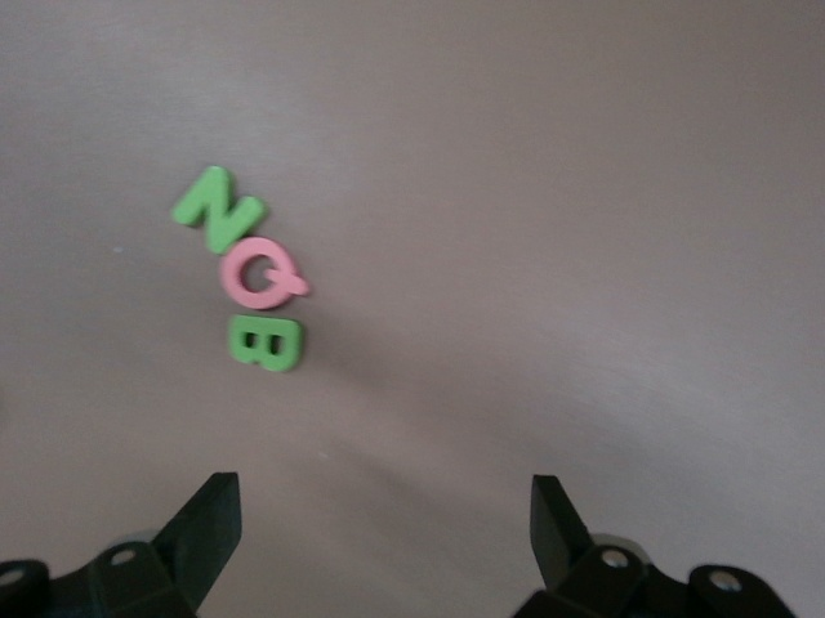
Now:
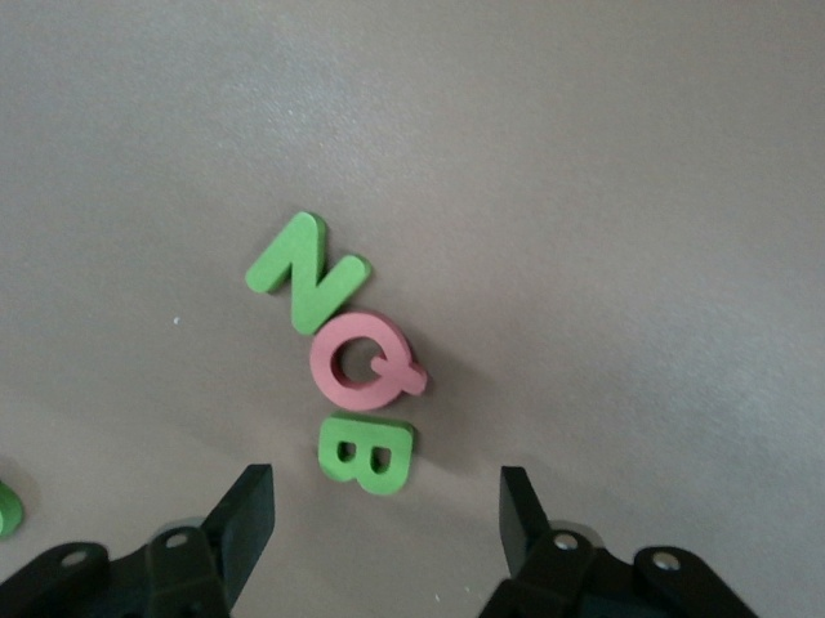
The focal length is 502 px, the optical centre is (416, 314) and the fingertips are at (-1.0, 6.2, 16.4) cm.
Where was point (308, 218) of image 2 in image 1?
[219, 170]
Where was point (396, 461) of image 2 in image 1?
[288, 345]
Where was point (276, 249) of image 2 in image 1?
[194, 192]
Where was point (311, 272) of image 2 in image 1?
[220, 209]
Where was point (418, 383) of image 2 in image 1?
[303, 287]
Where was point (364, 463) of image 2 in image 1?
[264, 348]
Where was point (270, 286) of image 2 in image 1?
[189, 220]
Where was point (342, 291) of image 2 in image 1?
[244, 222]
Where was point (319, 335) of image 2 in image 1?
[227, 253]
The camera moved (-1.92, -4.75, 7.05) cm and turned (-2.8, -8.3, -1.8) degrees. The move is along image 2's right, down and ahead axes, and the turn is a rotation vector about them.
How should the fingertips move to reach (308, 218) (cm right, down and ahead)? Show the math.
In image 1: (219, 170)
Lens distortion: small
With the camera's turn undone = (219, 170) rotated by (2.8, 8.3, 1.8) degrees = (301, 145)
Disparity in y = 145 − 218 = -73 px
Pixels from centre = 145 − 314 = -169 px
Depth = (focal length × move down − pixels from centre × move ahead) / disparity = (502 × (-4.75) − (-169) × 7.05) / (-73) = (-2384.5 − (-1191.45)) / (-73) = -1193.05 / (-73) = 16.3 cm
Right of the camera = (x − centre x) × depth / focal length = (308 − 416) × 16.3 / 502 = -3.5 cm
Down from the camera = (y − centre y) × depth / focal length = (218 − 314) × 16.3 / 502 = -3.1 cm
Offset = (right, down, depth) − fingertips = (-3.5, -3.1, 16.3) − (-1.0, 6.2, 16.4) = (-2.5, -9.3, -0.1) cm
Would closing now pinch that exact spot? no
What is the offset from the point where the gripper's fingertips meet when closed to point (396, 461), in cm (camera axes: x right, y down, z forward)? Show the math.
In image 1: (288, 345)
Lens distortion: small
With the camera's turn undone = (288, 345) rotated by (2.8, 8.3, 1.8) degrees = (363, 317)
Disparity in y = 317 − 461 = -144 px
Pixels from centre = 317 − 314 = 3 px
Depth = (focal length × move down − pixels from centre × move ahead) / disparity = (502 × (-4.75) − 3 × 7.05) / (-144) = (-2384.5 − 21.15) / (-144) = -2405.65 / (-144) = 16.7 cm
Right of the camera = (x − centre x) × depth / focal length = (396 − 416) × 16.7 / 502 = -0.7 cm
Down from the camera = (y − centre y) × depth / focal length = (461 − 314) × 16.7 / 502 = 4.9 cm
Offset = (right, down, depth) − fingertips = (-0.7, 4.9, 16.7) − (-1.0, 6.2, 16.4) = (0.3, -1.3, 0.3) cm
Would closing now pinch that exact spot? maybe
